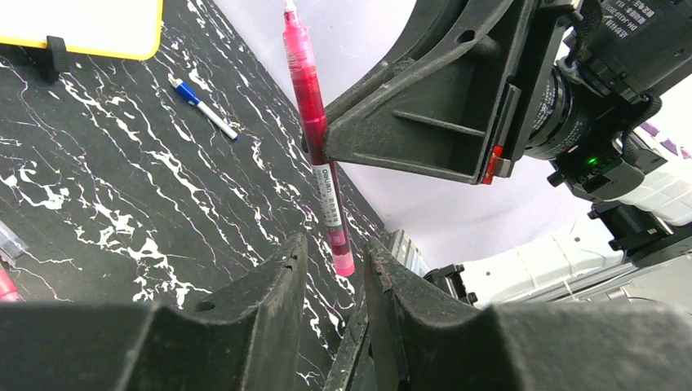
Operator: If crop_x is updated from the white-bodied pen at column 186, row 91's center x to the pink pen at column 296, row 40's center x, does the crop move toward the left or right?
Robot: Right.
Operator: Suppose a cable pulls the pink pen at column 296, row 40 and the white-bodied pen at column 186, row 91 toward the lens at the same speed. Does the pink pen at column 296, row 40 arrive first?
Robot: Yes.
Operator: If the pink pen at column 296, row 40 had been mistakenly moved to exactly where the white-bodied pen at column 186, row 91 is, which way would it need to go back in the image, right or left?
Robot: Right.
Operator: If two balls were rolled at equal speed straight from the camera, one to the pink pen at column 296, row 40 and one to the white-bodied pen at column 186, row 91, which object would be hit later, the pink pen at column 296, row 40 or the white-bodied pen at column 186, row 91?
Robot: The white-bodied pen.
